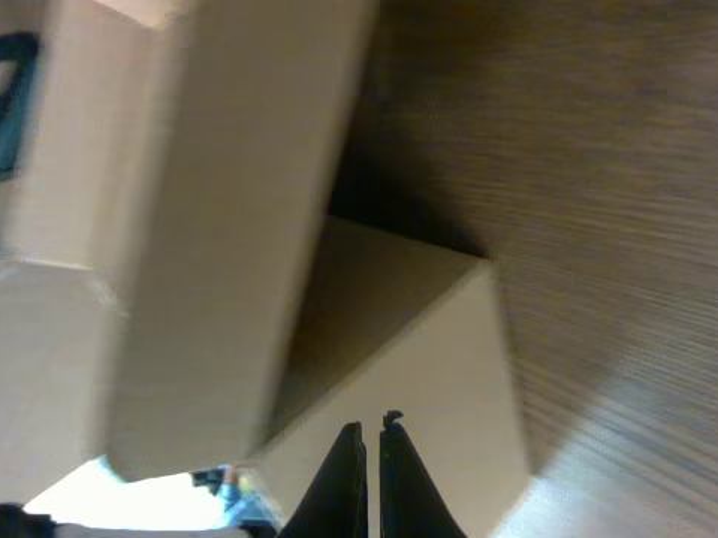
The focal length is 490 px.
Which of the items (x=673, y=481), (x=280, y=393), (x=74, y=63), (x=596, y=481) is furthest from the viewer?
(x=74, y=63)

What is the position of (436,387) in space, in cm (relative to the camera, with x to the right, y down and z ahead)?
(2.5, 3.9, 15.8)

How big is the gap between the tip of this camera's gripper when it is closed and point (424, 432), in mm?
71

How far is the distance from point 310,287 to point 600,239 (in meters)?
0.10

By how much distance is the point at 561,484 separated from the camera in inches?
8.50

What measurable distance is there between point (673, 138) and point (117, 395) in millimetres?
123

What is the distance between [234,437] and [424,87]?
108mm

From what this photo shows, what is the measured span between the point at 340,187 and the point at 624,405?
0.14 metres

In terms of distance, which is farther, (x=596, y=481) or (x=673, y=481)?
(x=596, y=481)

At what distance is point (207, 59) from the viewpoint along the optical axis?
0.276 ft

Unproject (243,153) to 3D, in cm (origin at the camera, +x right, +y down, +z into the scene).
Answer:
(-2.2, -2.2, 9.4)

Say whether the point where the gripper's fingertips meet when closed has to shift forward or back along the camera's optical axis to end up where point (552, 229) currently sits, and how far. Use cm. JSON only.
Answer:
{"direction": "forward", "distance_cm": 4.1}

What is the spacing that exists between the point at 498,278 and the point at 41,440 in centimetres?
101.8

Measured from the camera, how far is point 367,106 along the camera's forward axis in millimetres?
168

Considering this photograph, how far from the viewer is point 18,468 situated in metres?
0.89

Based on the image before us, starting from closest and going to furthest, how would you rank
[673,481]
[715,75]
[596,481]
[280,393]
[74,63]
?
1. [715,75]
2. [280,393]
3. [673,481]
4. [596,481]
5. [74,63]

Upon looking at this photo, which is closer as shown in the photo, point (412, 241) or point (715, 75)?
point (715, 75)

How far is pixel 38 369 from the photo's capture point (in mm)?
885

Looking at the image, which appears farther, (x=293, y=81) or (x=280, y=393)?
(x=280, y=393)

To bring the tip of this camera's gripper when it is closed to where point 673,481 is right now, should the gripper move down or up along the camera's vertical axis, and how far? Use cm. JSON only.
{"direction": "down", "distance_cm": 3.6}

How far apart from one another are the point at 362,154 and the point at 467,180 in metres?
0.05

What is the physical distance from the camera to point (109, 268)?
0.864ft

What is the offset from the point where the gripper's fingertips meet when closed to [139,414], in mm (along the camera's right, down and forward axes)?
(-47, -6, 3)

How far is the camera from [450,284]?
15.6 cm

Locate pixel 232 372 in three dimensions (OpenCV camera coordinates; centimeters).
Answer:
(-2.8, 2.3, 10.8)

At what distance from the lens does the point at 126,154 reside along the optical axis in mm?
263

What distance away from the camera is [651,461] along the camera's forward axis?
0.16 metres
